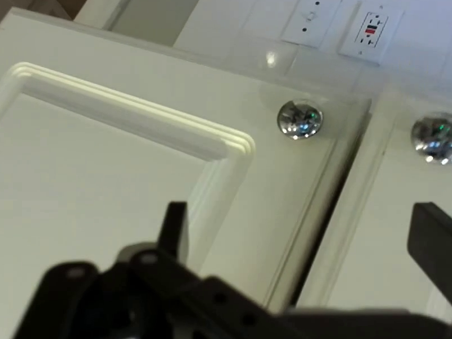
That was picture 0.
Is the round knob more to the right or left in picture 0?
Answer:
right
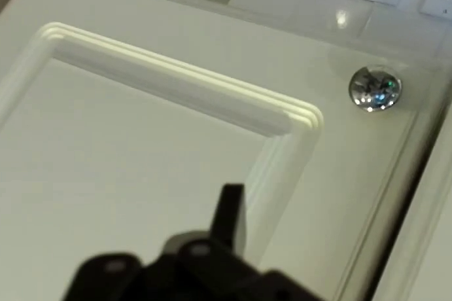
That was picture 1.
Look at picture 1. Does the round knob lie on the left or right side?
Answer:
right
